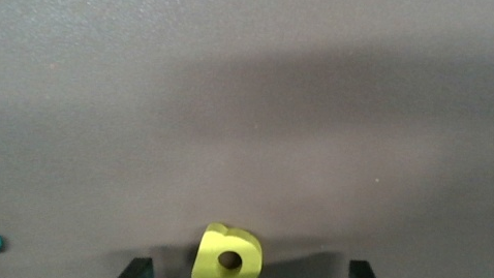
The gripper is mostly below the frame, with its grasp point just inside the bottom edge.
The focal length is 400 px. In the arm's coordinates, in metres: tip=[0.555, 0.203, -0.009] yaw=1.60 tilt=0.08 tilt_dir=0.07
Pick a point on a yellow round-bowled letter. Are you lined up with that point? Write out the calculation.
Yellow round-bowled letter: at (227, 259)
Going straight down, the gripper lands at: (254, 275)
Gap right in the image ≈ -0.011 m
Gap up in the image ≈ 0.008 m
Image right, in the arm's axes = (cos(yaw), sin(yaw)) = (cos(1.60), sin(1.60)) = (-0.029, 1.000)
Image up, in the arm's axes = (-sin(yaw), cos(yaw)) = (-1.000, -0.029)
Move = gap right × image right + gap up × image up = -0.011 × (-0.029, 1.000) + 0.008 × (-1.000, -0.029) = (-0.008, -0.011) m
Target = tip + move = (0.555, 0.203) + (-0.008, -0.011) = (0.547, 0.192) m
Length of the move = √((-0.008)² + (-0.011)²) = 0.014 m
Lined up (within 0.02 m)? 0.014 < 0.02, so yes
